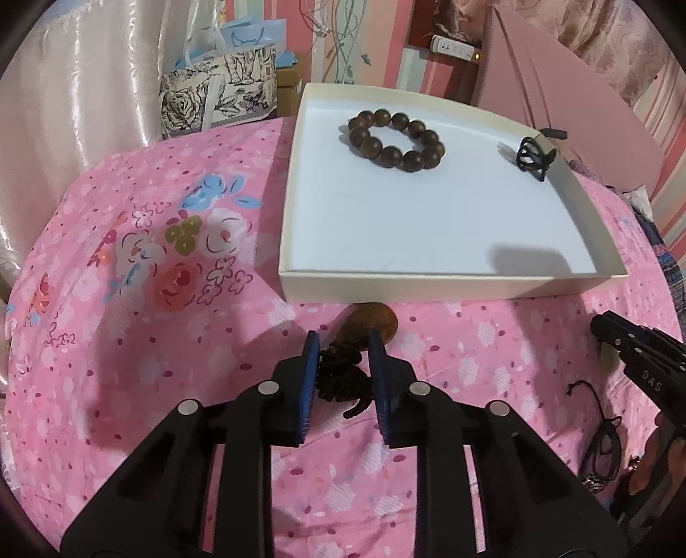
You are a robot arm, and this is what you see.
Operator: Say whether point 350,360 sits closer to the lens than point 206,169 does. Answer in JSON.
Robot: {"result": true}
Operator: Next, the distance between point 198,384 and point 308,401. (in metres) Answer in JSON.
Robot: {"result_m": 0.077}
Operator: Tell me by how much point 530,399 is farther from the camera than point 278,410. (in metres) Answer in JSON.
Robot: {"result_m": 0.057}
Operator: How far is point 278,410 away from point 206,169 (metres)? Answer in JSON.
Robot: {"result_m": 0.199}
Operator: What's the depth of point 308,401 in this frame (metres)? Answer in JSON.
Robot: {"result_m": 0.074}
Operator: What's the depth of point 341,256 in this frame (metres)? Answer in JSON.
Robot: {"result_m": 0.167}
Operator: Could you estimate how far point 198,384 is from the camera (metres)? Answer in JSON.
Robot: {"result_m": 0.114}
